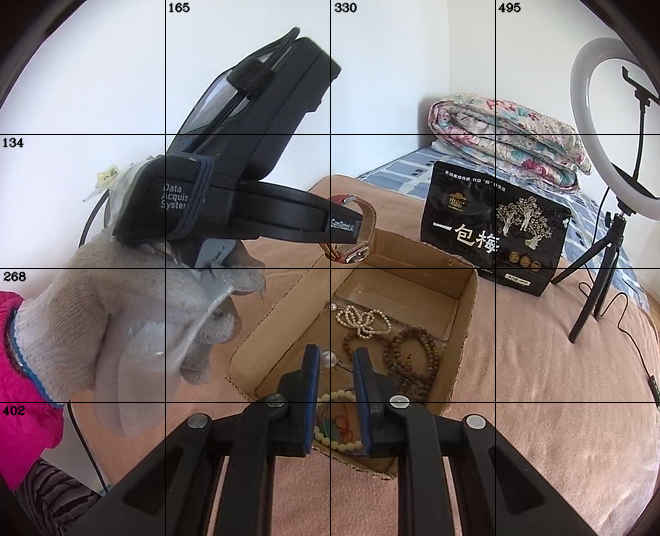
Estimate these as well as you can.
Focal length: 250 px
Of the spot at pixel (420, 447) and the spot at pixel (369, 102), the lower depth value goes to the spot at pixel (420, 447).
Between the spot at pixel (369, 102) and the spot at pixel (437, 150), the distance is 504 mm.
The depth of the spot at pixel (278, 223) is 90 mm.
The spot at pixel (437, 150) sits 940 mm from the camera.
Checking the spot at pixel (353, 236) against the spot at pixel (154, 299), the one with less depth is the spot at pixel (154, 299).
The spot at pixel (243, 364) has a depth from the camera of 217 mm.
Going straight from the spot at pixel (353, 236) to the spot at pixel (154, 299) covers 98 mm.
